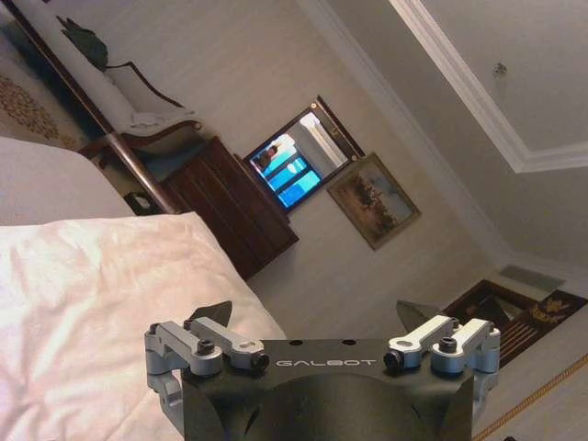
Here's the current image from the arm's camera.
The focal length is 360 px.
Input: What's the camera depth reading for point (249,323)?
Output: roughly 4.4 ft
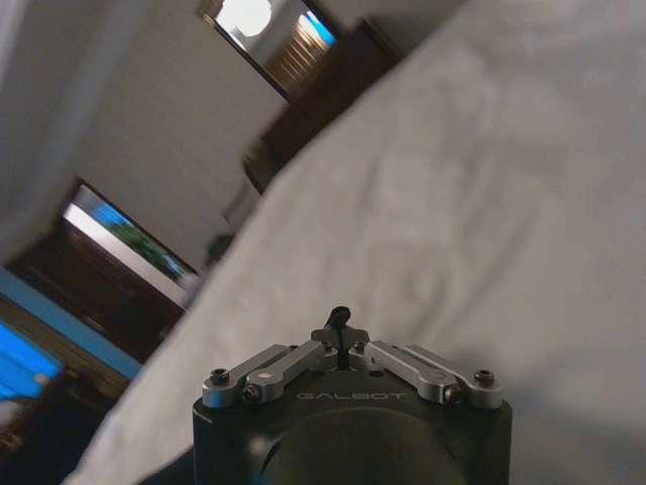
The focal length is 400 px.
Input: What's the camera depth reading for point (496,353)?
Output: roughly 0.6 ft
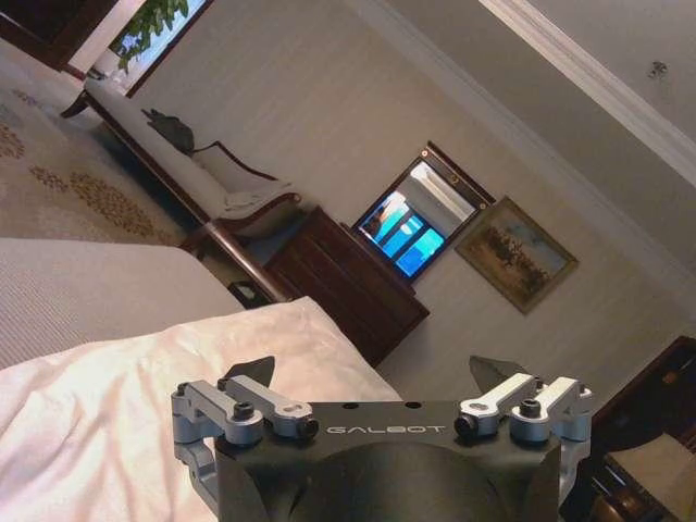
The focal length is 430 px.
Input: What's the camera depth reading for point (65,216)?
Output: roughly 7.1 ft
